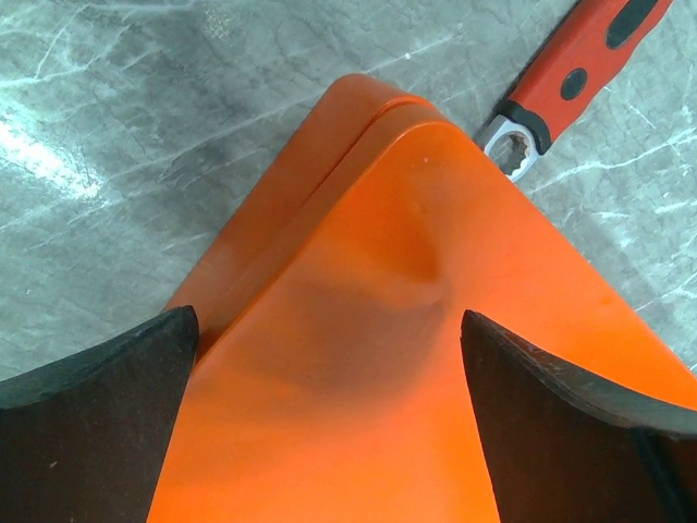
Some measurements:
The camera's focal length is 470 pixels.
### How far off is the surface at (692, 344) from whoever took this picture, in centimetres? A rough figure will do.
38

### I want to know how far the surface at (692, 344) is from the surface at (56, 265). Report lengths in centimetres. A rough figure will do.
45

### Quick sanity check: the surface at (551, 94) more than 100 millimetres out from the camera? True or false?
True

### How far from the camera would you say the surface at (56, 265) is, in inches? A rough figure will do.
7

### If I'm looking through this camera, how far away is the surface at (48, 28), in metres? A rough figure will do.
0.15

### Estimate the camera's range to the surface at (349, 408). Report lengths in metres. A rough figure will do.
0.17

